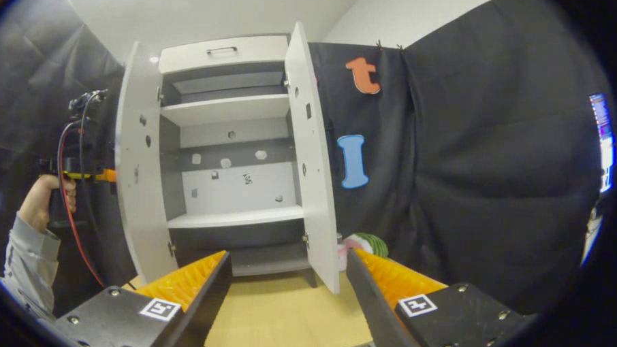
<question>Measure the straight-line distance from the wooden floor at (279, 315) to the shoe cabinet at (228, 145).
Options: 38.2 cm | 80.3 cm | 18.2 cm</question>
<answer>80.3 cm</answer>
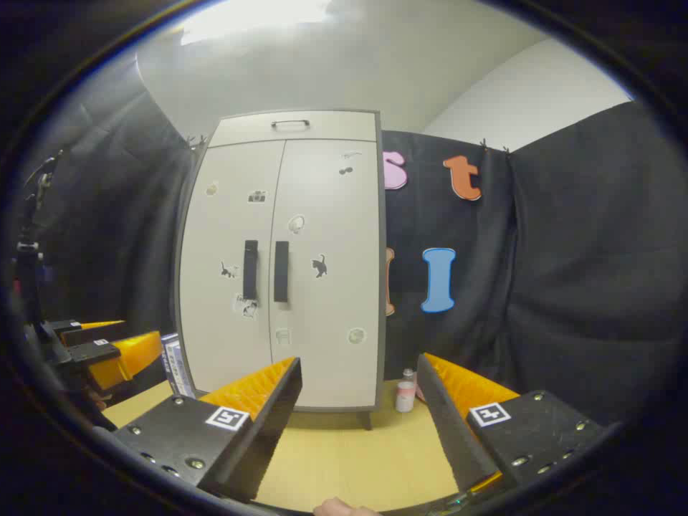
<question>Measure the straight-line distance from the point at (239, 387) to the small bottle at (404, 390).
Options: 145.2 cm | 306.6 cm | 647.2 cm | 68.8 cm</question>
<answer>68.8 cm</answer>
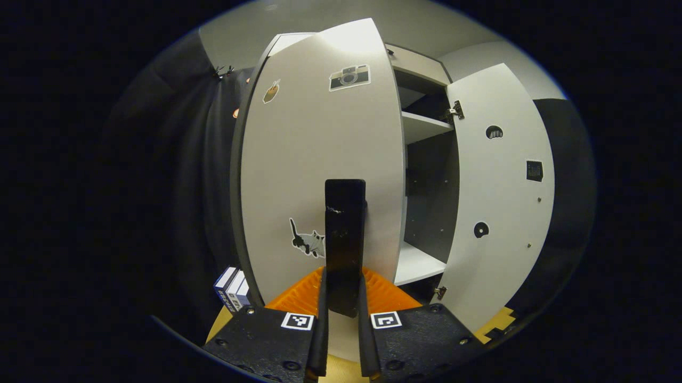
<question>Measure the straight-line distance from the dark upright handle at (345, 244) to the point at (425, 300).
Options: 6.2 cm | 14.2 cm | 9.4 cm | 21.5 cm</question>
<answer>21.5 cm</answer>
